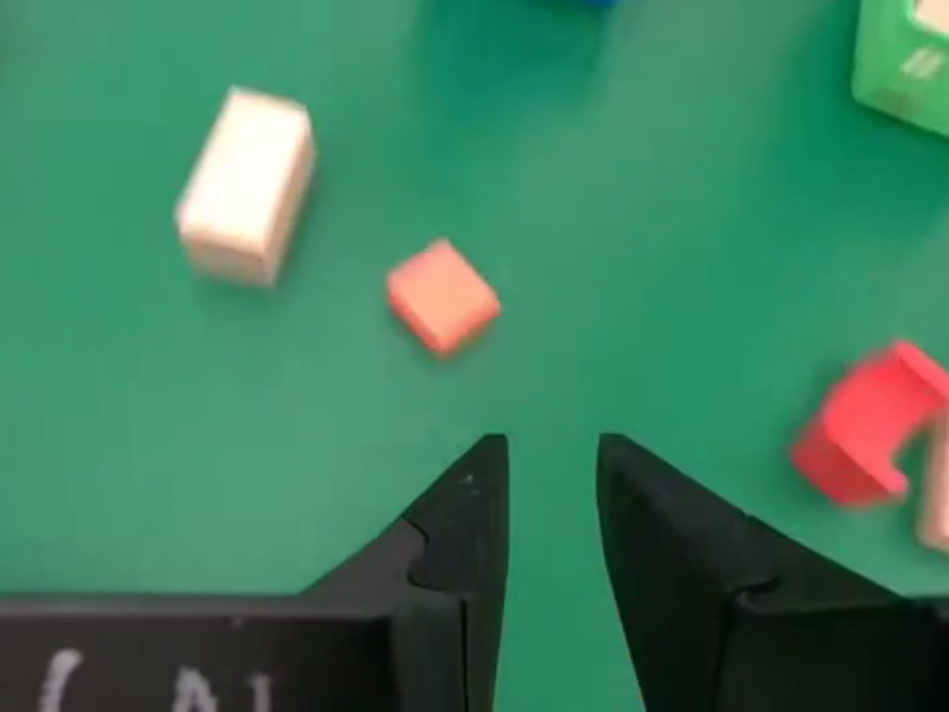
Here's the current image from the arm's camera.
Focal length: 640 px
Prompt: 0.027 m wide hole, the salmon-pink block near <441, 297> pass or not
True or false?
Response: false

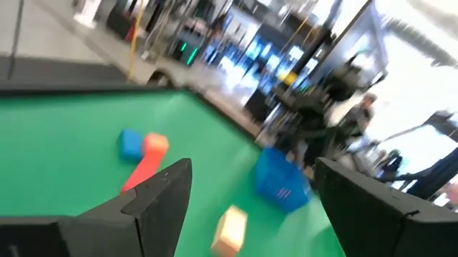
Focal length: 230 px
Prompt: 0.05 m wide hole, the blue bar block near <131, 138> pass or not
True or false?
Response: true

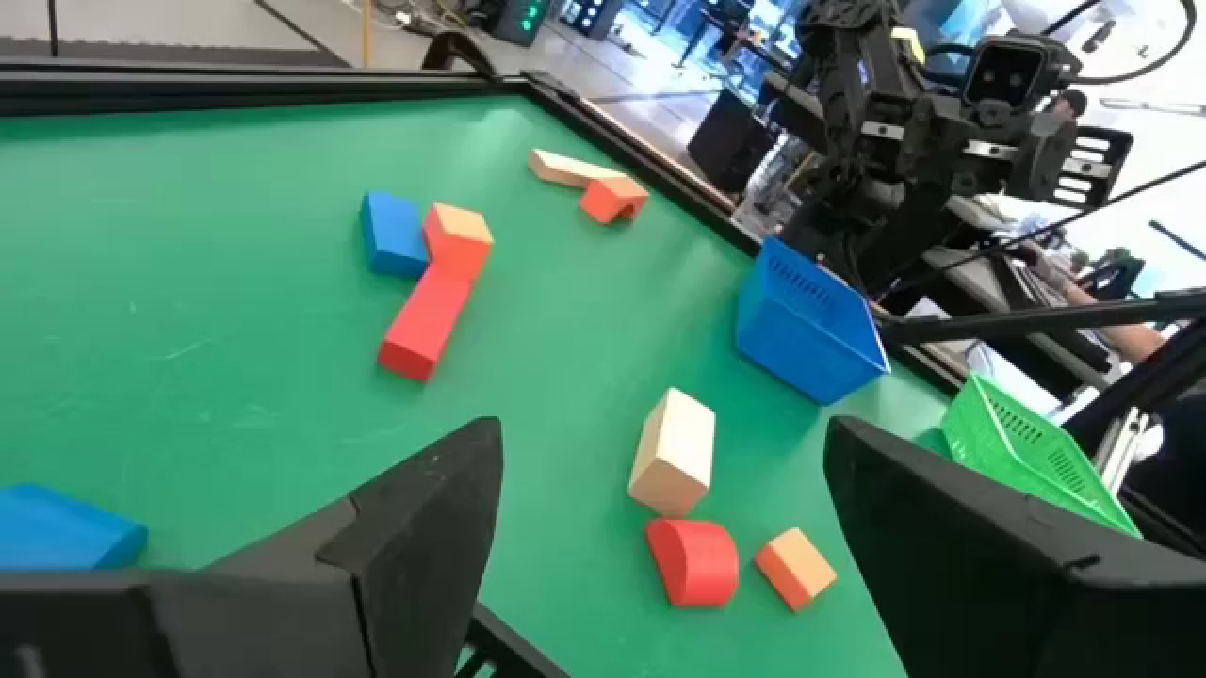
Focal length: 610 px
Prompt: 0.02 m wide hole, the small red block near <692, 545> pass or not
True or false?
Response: false

